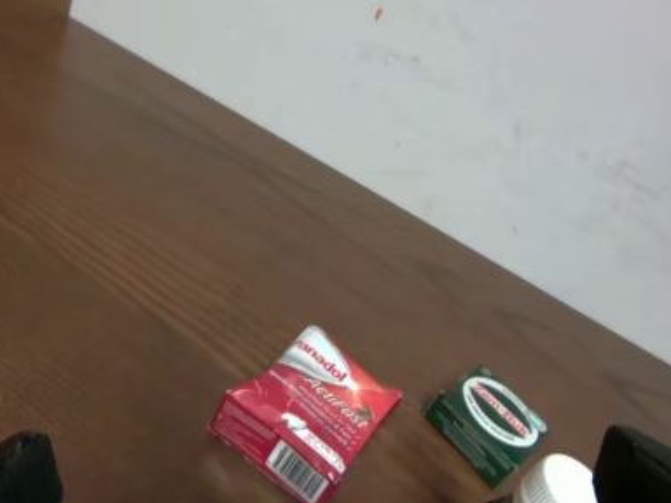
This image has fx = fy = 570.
Prompt: Distance of the spot at pixel (191,470) from camera < 20 cm? Format: JSON
Response: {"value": false}

Prompt: Of the spot at pixel (549,479) and the spot at pixel (579,131), which has the smaller depth? Format: JSON
Response: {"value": "spot at pixel (549,479)"}

Prompt: What's the camera depth reading for the spot at pixel (411,268) in cm? Format: JSON
Response: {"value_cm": 54.0}

Prompt: quick q: the spot at pixel (610,439) farther from cam than the spot at pixel (264,332)? Format: JSON
Response: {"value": false}

Prompt: Length of the straight line joining the spot at pixel (264,332) and the spot at pixel (579,131) in cm? Format: JSON
Response: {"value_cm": 37.1}

Prompt: Is the spot at pixel (547,282) at less than 90 cm from the camera? Format: JSON
Response: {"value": true}

Prompt: How far is it from the spot at pixel (547,282) over to the spot at pixel (549,479) in cm? Format: JSON
Response: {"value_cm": 43.7}

